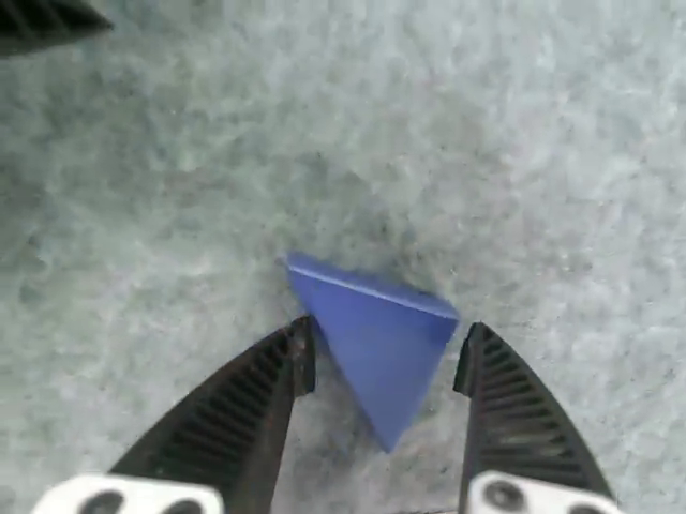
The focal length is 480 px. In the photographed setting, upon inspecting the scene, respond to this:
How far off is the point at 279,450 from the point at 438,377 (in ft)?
0.184

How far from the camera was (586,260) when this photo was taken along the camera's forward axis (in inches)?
5.47

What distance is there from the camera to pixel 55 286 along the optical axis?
0.364 ft

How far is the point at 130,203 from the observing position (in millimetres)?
108

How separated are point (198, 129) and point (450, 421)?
109mm

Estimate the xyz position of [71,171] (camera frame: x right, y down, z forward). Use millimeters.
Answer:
(-60, -18, 104)

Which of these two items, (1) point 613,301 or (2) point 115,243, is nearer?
(2) point 115,243

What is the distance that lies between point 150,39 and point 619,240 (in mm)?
130

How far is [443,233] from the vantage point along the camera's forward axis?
12.6 cm

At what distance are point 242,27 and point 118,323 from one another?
0.243ft

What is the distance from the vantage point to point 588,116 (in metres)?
0.123

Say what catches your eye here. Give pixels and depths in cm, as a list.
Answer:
- blue triangle (375, 321): 12.1 cm

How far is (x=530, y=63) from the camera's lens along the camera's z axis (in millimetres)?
116

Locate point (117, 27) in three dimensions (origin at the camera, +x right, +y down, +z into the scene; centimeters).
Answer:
(-4.7, -4.6, 9.7)

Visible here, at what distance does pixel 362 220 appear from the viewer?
0.121 m

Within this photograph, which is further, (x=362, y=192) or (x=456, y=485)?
(x=456, y=485)

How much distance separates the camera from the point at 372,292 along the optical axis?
119mm

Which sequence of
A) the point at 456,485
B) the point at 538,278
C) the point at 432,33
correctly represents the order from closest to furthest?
the point at 432,33, the point at 538,278, the point at 456,485
